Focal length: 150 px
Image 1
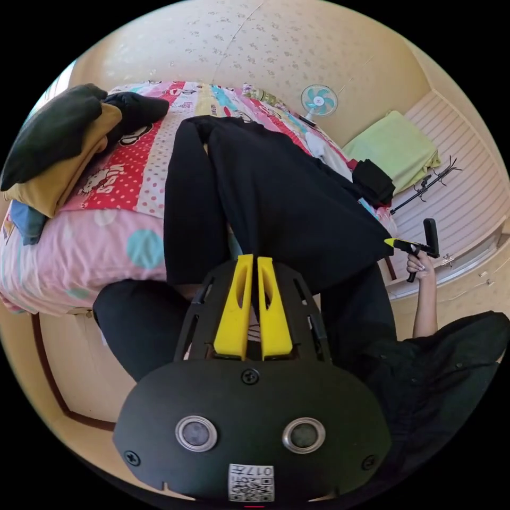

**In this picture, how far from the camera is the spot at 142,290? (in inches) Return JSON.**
{"value_in": 7.4}

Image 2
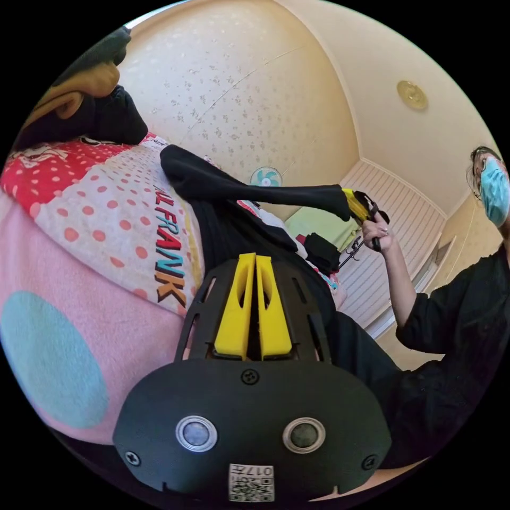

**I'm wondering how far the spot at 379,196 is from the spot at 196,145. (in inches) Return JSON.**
{"value_in": 121.0}

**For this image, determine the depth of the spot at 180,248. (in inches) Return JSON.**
{"value_in": 4.6}

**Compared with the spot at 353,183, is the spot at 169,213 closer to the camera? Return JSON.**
{"value": true}

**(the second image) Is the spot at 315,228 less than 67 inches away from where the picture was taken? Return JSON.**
{"value": false}

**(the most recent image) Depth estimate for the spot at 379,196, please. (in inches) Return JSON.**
{"value_in": 83.1}

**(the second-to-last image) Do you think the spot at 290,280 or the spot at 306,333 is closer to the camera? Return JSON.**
{"value": "spot at 306,333"}

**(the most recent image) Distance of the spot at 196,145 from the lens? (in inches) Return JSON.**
{"value_in": 47.0}

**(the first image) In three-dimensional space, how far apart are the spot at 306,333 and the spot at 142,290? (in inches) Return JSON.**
{"value_in": 9.3}

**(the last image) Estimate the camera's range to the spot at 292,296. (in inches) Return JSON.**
{"value_in": 3.4}

